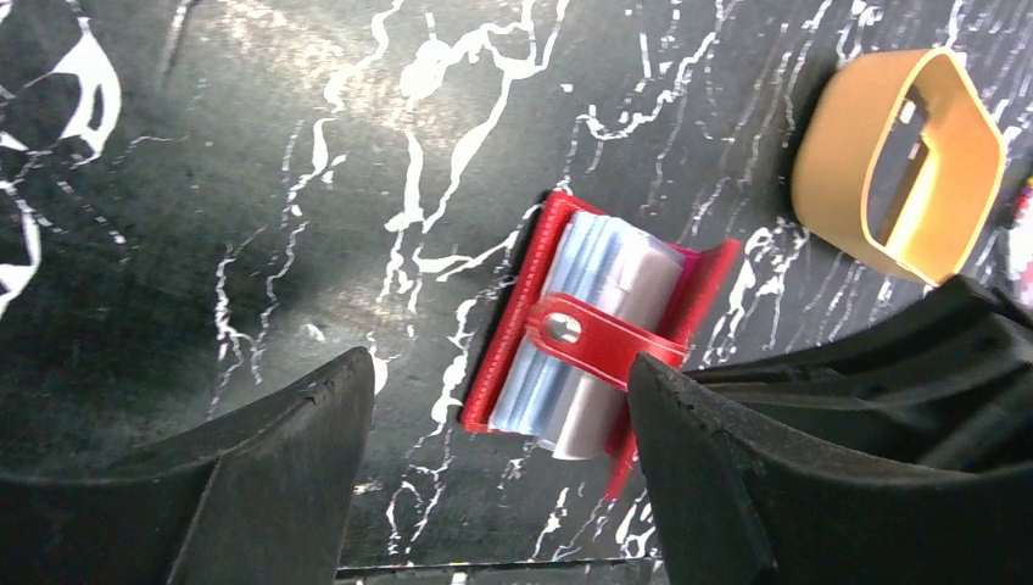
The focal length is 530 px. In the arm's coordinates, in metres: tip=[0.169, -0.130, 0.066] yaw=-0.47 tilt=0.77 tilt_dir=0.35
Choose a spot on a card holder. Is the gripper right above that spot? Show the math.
Card holder: pixel (601, 350)
Spot straight below the gripper: (419, 304)
Error right in the image ~ 0.042 m
Error up in the image ~ -0.009 m
Image right, in the arm's axes = (cos(yaw), sin(yaw)) = (cos(-0.47), sin(-0.47)) = (0.892, -0.453)
Image up, in the arm's axes = (-sin(yaw), cos(yaw)) = (0.453, 0.892)
Move = error right * image right + error up * image up = 0.042 * (0.892, -0.453) + (-0.009) * (0.453, 0.892) = (0.033, -0.027) m
Target = tip + move = (0.169, -0.130) + (0.033, -0.027) = (0.202, -0.157) m
Distance to move = sqrt(0.033**2 + (-0.027)**2) = 0.043 m
Lined up (within 0.02 m)? 0.043 >= 0.02, so no
